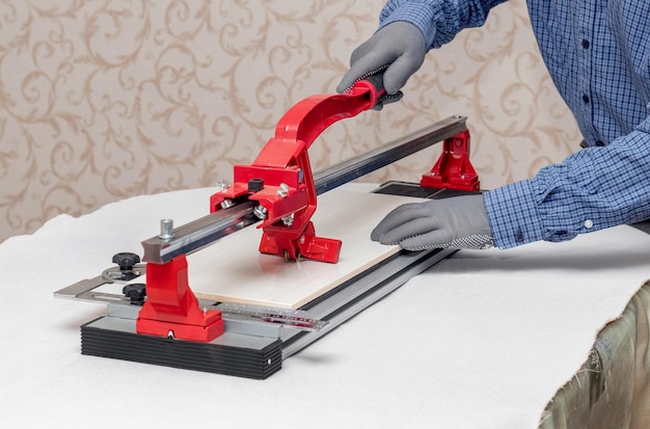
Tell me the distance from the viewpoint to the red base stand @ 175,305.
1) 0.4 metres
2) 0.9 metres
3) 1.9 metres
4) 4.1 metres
3
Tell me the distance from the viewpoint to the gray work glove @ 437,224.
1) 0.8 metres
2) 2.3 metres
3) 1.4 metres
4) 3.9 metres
2
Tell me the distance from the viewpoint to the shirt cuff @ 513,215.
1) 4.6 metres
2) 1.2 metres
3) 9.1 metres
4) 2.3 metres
4
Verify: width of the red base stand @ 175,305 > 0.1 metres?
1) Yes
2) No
2
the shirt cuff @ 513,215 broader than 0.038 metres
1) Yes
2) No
1
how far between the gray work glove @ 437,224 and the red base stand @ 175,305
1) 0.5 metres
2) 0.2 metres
1
